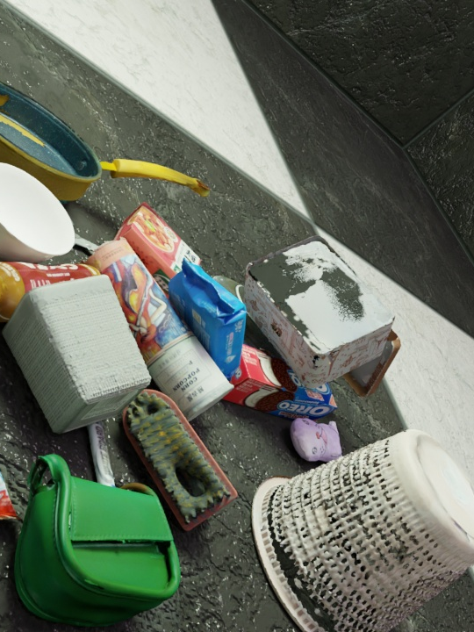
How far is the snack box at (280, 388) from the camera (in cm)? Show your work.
Opposite edges: (235, 372), (335, 410)
Physical size across the line of sight ≈ 14.2 cm
Size in the image = √((335 − 235)² + (410 − 372)²) = 107 px
Focal length ≈ 810 px
Depth = focal length × physical size / size in the image = 810 × 14.2 / 107 = 107.5 cm
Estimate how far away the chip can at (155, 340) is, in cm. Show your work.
Opposite edges: (96, 248), (211, 407)
Physical size across the line of sight ≈ 22.1 cm
Size in the image = √((211 − 96)² + (407 − 248)²) = 196 px
Depth = focal length × physical size / size in the image = 810 × 22.1 / 196 = 91.3 cm
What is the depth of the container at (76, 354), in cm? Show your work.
Opposite edges: (46, 285), (105, 420)
Physical size across the line of sight ≈ 13.6 cm
Size in the image = √((105 − 46)² + (420 − 285)²) = 147 px
Depth = focal length × physical size / size in the image = 810 × 13.6 / 147 = 74.9 cm
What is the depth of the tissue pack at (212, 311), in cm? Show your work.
Opposite edges: (170, 278), (238, 369)
Physical size across the line of sight ≈ 13.2 cm
Size in the image = √((238 − 170)² + (369 − 278)²) = 114 px
Depth = focal length × physical size / size in the image = 810 × 13.2 / 114 = 93.8 cm
